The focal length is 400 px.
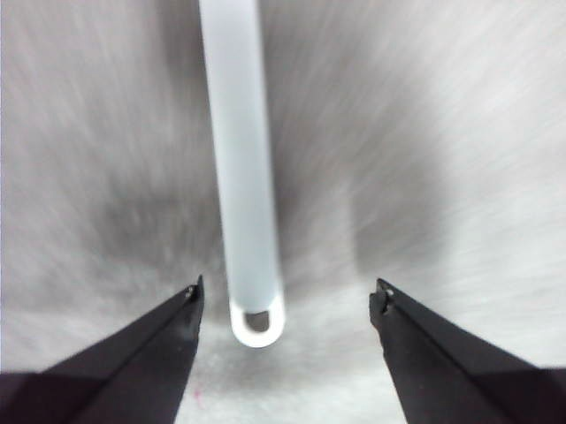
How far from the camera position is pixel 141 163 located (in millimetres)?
156

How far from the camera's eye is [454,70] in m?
0.166

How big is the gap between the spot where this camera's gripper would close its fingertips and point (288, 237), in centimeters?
3.1

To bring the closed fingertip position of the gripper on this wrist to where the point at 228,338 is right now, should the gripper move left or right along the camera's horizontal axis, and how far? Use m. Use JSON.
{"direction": "left", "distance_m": 0.024}

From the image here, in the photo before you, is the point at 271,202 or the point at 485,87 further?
the point at 485,87

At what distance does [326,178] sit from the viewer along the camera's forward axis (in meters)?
0.161

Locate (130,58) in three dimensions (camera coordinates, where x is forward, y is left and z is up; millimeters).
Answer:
(156, 62, 60)

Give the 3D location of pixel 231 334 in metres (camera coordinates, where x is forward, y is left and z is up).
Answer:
(0.156, 0.023, -0.047)

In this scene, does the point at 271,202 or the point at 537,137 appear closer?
the point at 271,202

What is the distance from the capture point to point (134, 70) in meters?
0.156

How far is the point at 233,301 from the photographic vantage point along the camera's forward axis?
0.154 m

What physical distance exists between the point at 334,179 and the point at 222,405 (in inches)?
3.85

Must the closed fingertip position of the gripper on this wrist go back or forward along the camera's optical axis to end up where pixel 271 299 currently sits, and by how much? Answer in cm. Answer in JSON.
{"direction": "forward", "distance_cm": 2.0}

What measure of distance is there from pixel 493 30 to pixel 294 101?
3.47 inches

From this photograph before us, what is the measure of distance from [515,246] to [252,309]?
110 millimetres

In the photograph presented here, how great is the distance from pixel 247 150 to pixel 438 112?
0.269 ft

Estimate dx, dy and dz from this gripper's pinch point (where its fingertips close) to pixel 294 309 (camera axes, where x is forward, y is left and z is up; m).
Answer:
(0.025, -0.002, -0.011)

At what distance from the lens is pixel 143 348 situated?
0.291 feet

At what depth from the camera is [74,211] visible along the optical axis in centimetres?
15.3

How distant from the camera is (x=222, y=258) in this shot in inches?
6.17

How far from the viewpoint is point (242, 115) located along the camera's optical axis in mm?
140

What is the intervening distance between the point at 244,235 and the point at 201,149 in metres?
0.041

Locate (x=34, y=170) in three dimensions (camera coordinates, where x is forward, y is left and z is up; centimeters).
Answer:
(15.2, 9.6, 1.6)

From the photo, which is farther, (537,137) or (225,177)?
(537,137)

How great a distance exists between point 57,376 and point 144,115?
0.114 meters
